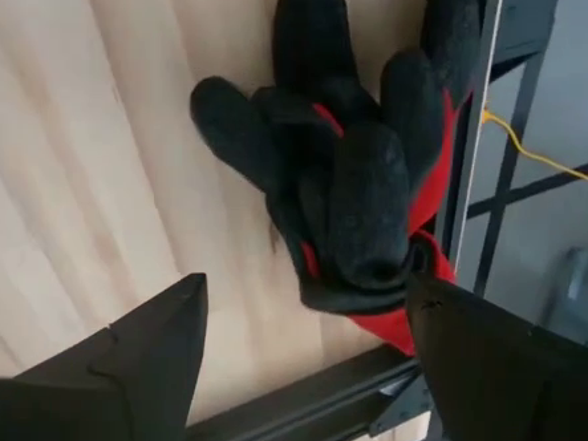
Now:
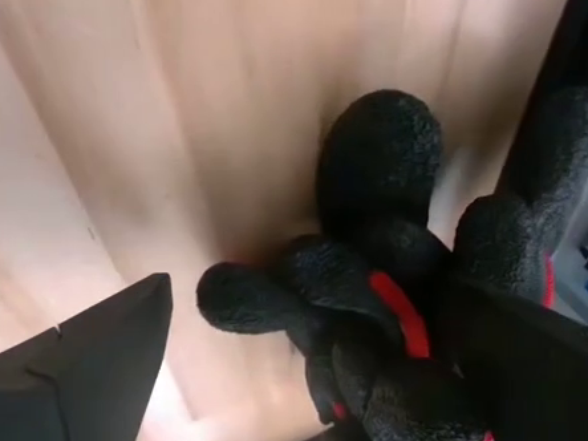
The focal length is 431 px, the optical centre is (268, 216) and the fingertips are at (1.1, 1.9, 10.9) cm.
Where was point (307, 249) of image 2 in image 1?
[267, 90]
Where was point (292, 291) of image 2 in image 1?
[262, 120]
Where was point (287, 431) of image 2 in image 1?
[283, 357]
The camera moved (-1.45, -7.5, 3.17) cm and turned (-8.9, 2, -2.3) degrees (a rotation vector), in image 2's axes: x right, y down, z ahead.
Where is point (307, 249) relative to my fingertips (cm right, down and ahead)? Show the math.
Same point in image 1: (267, 90)
Lens distortion: small
Corrected for the turn = (267, 90) rotated by (8.9, -2, 2.3) degrees = (258, 13)
Shift in y = 13 - 249 = -236 px
Pixels from centre = 13 - 216 = -203 px
Depth = (focal length · move down - pixels from centre · move ahead) / shift = (431 · (-7.5) - (-203) · 3.17) / (-236) = (-3232.5 - (-643.51)) / (-236) = -2588.99 / (-236) = 11.0 cm
Right of the camera = (x - centre x) · depth / focal length = (307 - 268) · 11.0 / 431 = 1.0 cm
Down from the camera = (y - centre y) · depth / focal length = (249 - 216) · 11.0 / 431 = 0.8 cm
Offset = (right, down, depth) - fingertips = (1.0, 0.8, 11.0) - (1.1, 1.9, 10.9) = (-0.1, -1.1, 0.1) cm
If I closed now, would that point be between the fingertips? yes
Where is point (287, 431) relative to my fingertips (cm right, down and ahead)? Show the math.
Same point in image 1: (283, 357)
Lens distortion: small
Corrected for the turn = (283, 357) rotated by (8.9, -2, 2.3) degrees = (264, 286)
Shift in y = 286 - 431 = -145 px
Pixels from centre = 286 - 216 = 70 px
Depth = (focal length · move down - pixels from centre · move ahead) / shift = (431 · (-7.5) - 70 · 3.17) / (-145) = (-3232.5 - 221.9) / (-145) = -3454.4 / (-145) = 23.8 cm
Right of the camera = (x - centre x) · depth / focal length = (287 - 268) · 23.8 / 431 = 1.0 cm
Down from the camera = (y - centre y) · depth / focal length = (431 - 216) · 23.8 / 431 = 11.9 cm
Offset = (right, down, depth) - fingertips = (1.0, 11.9, 23.8) - (1.1, 1.9, 10.9) = (-0.1, 10.0, 12.9) cm
If I closed now, would that point be between the fingertips? no
